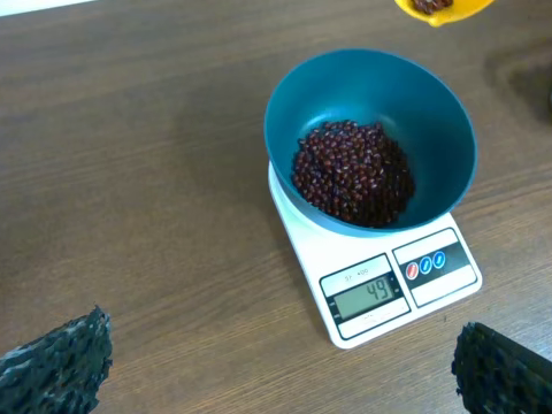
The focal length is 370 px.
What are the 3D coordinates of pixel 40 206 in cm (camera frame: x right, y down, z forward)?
(-22.2, -0.1, 35.9)

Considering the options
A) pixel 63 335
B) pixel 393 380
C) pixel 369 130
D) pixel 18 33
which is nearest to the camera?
pixel 63 335

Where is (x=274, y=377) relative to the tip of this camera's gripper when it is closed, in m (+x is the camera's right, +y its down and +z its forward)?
(-0.004, 0.108, 0.214)

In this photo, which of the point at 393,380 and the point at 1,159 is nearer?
the point at 393,380

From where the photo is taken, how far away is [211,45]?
45.7 cm

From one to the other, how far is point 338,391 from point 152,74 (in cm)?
38.3

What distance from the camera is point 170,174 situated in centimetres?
38.1

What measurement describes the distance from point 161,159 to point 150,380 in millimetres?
207

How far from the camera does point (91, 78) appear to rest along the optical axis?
1.395 ft

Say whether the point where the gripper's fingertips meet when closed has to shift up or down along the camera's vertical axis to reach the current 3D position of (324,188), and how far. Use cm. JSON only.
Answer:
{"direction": "up", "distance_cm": 5.1}

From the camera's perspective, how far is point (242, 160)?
15.44 inches

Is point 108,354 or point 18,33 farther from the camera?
point 18,33

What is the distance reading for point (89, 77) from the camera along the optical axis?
0.426m

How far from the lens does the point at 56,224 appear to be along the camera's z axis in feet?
1.156

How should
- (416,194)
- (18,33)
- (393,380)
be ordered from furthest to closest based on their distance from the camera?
(18,33) > (416,194) > (393,380)

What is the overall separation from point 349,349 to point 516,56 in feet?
1.457

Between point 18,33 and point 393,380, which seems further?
point 18,33

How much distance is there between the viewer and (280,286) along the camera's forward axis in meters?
0.340

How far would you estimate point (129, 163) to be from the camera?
1.256ft

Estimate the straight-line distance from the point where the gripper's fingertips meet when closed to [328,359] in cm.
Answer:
24.5

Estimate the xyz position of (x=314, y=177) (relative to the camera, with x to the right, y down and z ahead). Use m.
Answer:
(0.035, -0.027, 0.339)

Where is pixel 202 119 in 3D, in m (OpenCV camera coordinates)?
(-0.079, -0.096, 0.411)

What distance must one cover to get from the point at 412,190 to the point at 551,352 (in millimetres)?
195

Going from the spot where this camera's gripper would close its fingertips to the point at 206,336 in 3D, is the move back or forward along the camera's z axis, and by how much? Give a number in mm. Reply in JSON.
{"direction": "forward", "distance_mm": 224}

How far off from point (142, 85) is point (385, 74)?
267 mm

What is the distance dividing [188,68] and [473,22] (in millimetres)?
394

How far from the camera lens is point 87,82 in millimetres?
423
